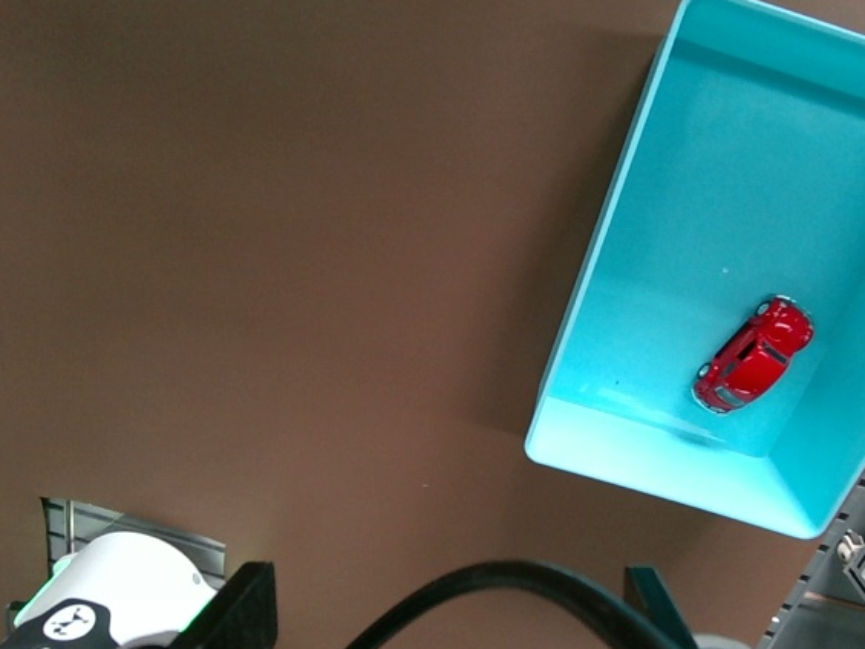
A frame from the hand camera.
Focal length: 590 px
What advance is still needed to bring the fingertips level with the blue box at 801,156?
It's 10.8 in.
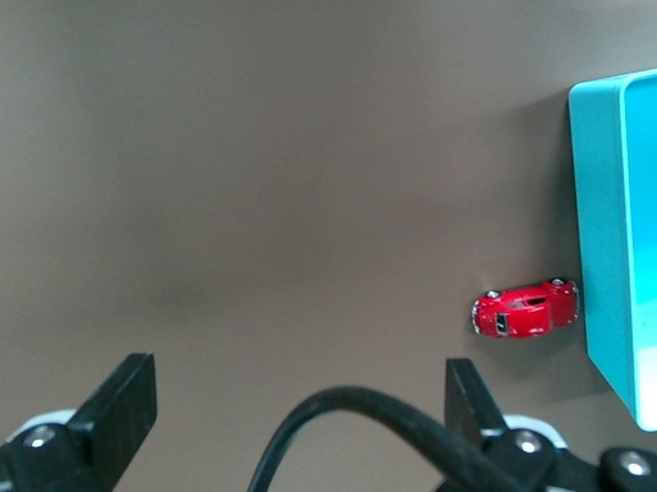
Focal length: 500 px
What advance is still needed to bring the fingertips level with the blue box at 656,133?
It's 9.5 in.
